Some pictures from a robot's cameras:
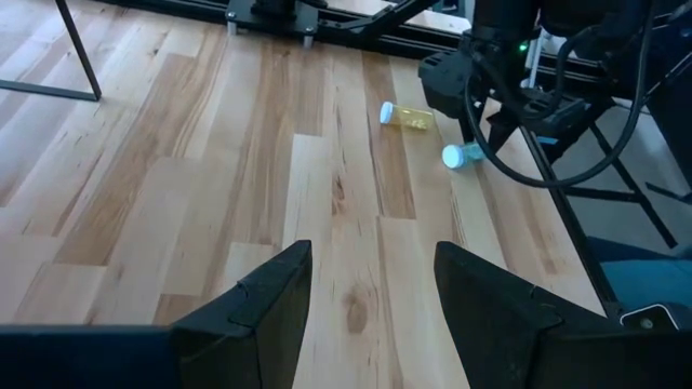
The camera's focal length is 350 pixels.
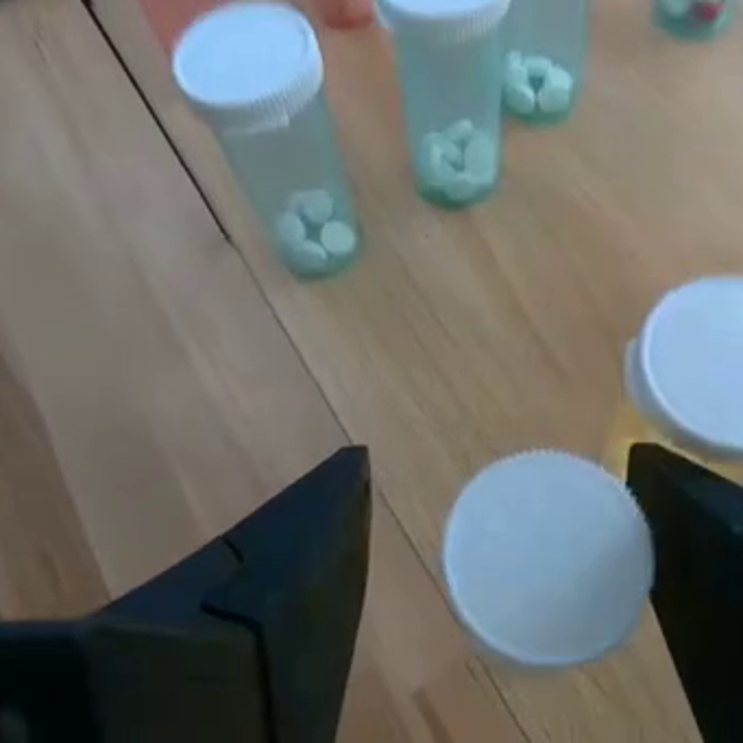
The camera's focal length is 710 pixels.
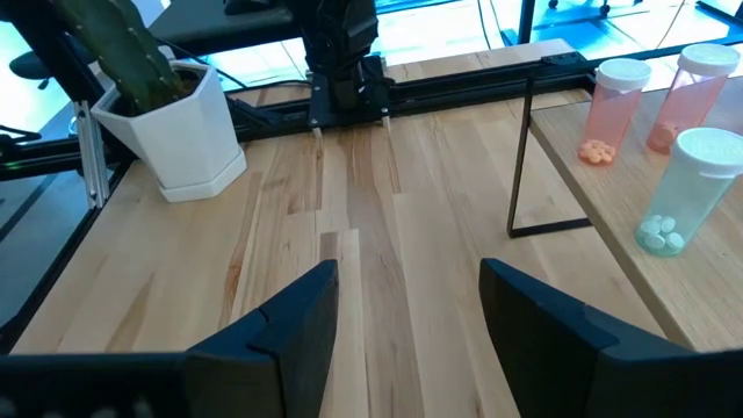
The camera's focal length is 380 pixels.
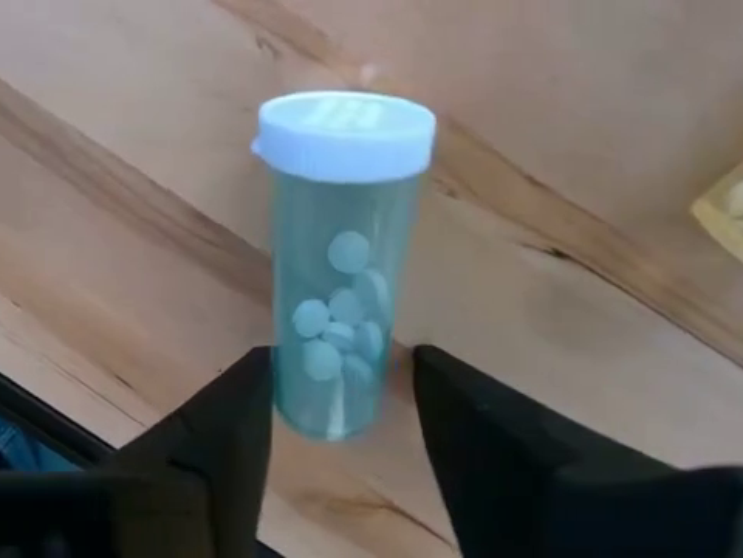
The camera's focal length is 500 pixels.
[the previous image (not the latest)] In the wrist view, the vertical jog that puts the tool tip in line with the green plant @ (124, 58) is 67 mm up.
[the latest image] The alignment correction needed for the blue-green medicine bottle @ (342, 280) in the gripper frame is 4 mm to the left and 24 mm up.
